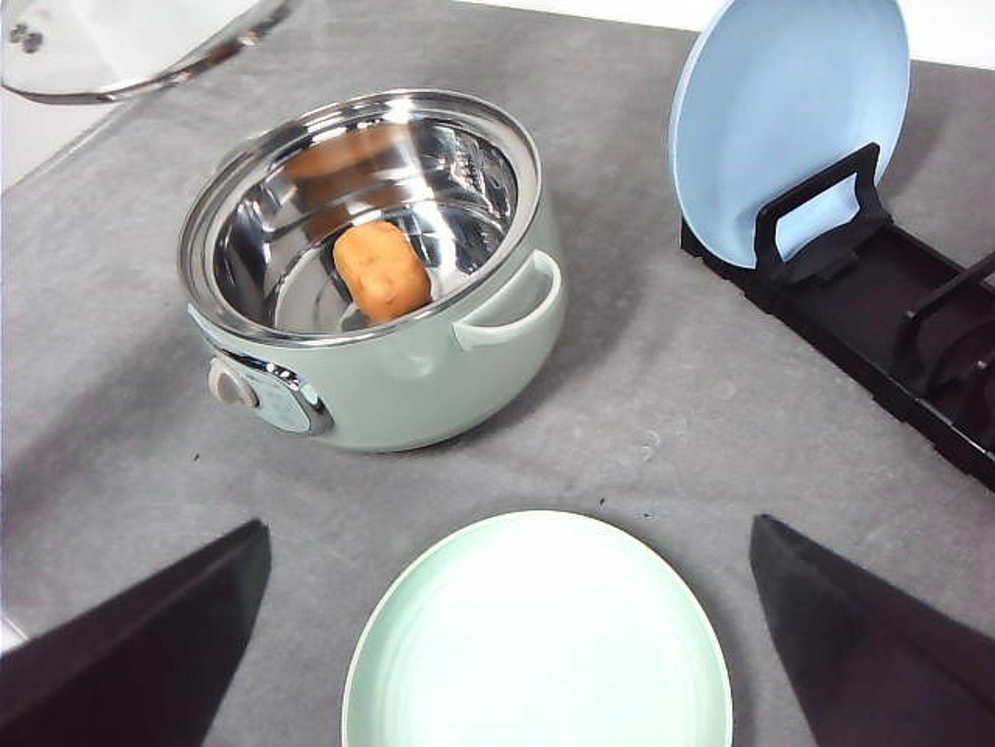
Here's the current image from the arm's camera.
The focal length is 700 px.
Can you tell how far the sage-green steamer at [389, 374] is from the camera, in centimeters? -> Approx. 40.5 centimeters
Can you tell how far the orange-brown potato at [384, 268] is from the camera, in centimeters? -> Approx. 47.2 centimeters
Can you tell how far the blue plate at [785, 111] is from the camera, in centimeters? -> Approx. 49.1 centimeters
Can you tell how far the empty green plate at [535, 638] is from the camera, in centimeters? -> Approx. 39.6 centimeters
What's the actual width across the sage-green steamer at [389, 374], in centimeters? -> Approx. 22.3 centimeters
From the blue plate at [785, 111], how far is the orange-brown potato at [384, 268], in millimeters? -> Approx. 298 millimeters
